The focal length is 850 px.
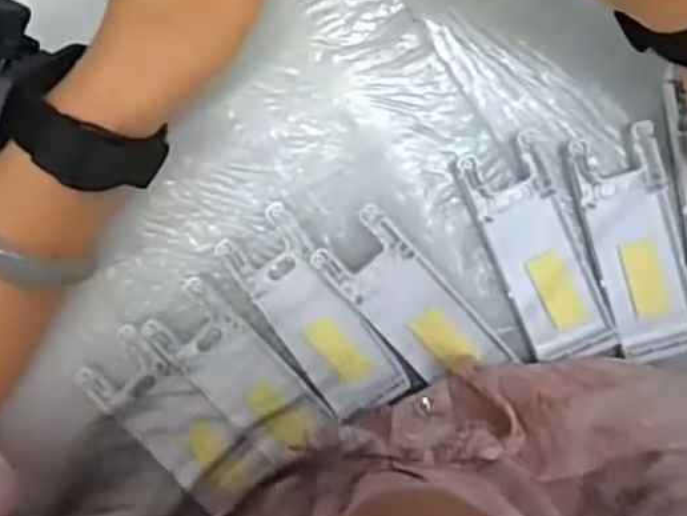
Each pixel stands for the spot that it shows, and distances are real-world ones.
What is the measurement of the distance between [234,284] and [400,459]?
0.387 feet

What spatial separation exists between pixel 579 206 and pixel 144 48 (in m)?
0.217

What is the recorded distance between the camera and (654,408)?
0.330m

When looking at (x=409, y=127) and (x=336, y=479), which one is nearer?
(x=336, y=479)

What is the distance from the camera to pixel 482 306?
402 mm

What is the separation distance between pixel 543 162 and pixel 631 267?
0.064m

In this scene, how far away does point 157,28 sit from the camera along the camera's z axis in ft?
0.937

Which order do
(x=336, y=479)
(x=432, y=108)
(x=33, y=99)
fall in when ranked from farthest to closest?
(x=432, y=108) > (x=336, y=479) > (x=33, y=99)

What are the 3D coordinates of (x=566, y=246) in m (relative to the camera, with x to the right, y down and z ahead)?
(0.103, -0.006, 0.405)

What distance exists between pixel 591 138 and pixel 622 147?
1.5 cm

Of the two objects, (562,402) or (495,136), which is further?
(495,136)

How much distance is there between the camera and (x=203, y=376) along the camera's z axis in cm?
40.9

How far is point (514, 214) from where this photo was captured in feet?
1.316

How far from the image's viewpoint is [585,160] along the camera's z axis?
15.69 inches

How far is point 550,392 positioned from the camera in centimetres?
35.4

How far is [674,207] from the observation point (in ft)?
1.327

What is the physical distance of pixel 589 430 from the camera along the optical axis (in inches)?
13.20

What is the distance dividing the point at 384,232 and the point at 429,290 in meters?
0.035

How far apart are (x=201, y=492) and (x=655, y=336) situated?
0.740 feet

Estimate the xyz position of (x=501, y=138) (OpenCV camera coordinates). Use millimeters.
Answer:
(72, -55, 395)

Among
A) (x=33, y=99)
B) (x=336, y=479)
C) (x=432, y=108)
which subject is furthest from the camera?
(x=432, y=108)

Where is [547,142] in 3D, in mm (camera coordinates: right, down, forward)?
(93, -53, 397)

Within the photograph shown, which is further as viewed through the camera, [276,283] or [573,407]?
[276,283]
